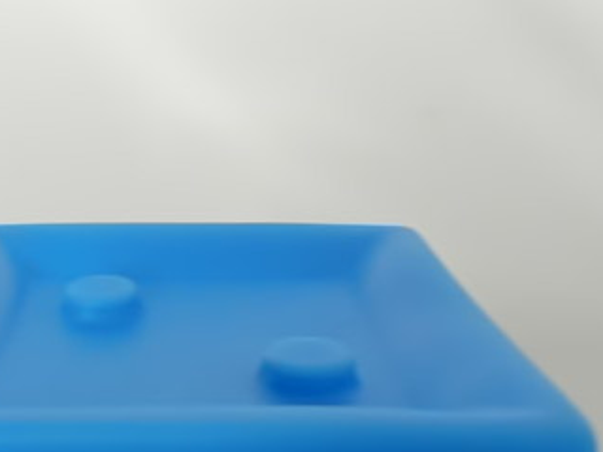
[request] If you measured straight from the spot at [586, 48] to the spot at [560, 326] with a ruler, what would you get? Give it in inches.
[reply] About 2.8 in
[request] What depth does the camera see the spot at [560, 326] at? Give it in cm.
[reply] About 25.4 cm
